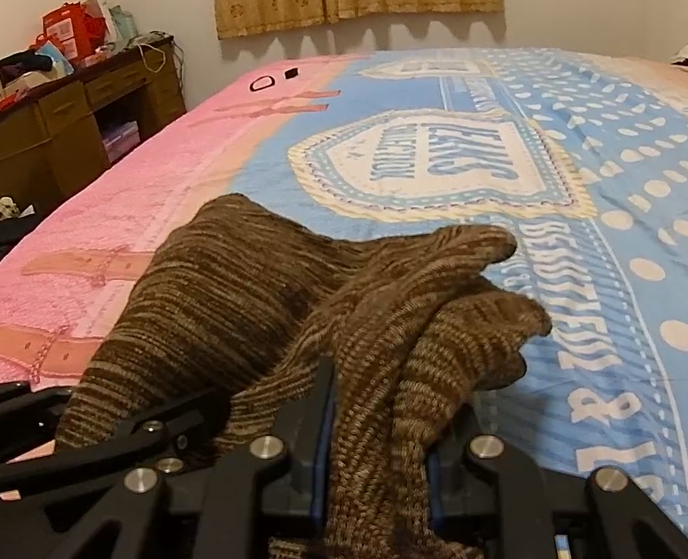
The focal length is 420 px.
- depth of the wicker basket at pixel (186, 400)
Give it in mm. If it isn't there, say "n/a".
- n/a
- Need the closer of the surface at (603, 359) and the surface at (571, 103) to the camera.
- The surface at (603, 359)
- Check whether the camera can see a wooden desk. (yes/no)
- Yes
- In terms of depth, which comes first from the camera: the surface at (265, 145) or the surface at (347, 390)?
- The surface at (347, 390)
